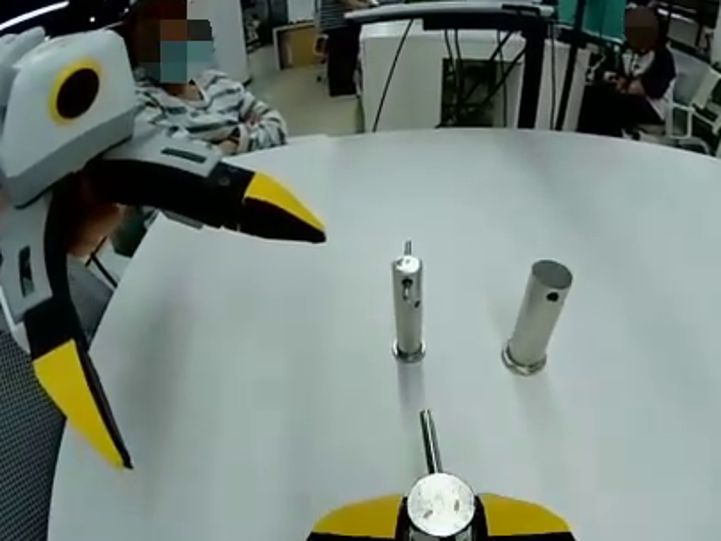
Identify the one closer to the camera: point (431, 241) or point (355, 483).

Point (355, 483)

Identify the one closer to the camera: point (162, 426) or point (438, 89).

Point (162, 426)

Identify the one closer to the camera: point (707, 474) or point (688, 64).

Point (707, 474)

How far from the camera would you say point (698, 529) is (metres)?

~0.093m

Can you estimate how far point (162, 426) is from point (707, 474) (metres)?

~0.309m

